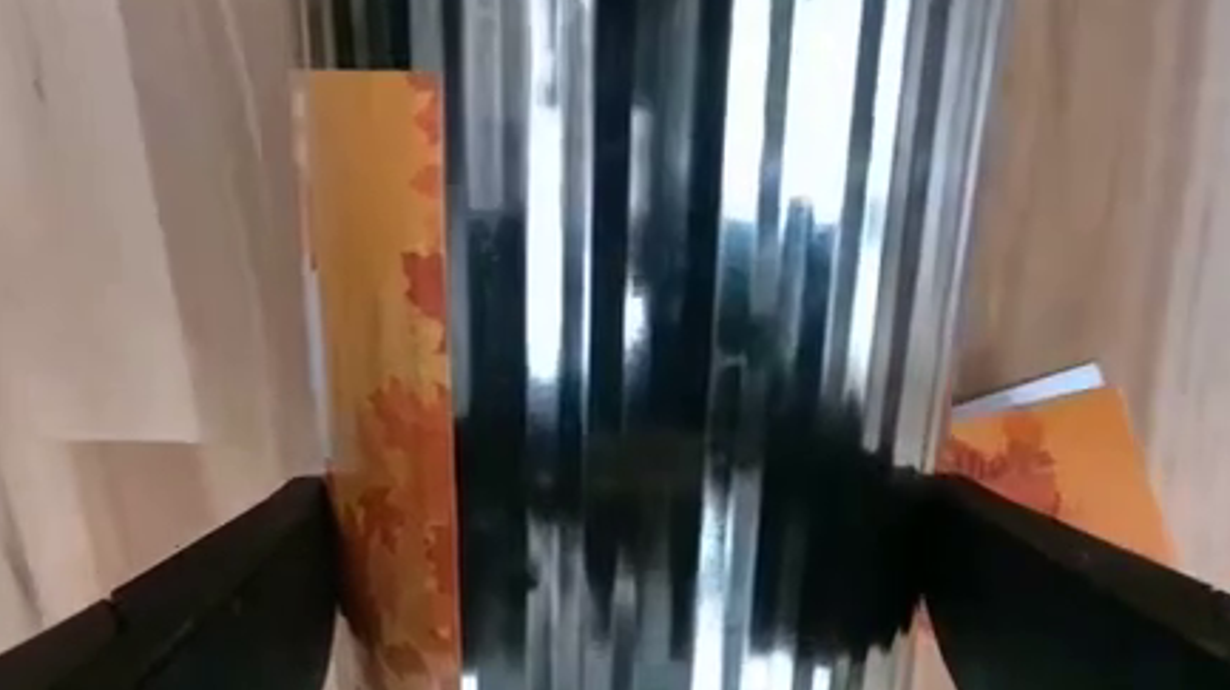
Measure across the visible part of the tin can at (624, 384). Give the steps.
Physical size ≈ 6.0 cm
Endpoints: (328, 384), (947, 384)
Size in pixels = 947 - 328 = 619 px
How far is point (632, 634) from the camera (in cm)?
8.2
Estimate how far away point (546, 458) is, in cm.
7.8
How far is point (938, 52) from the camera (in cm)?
7.4
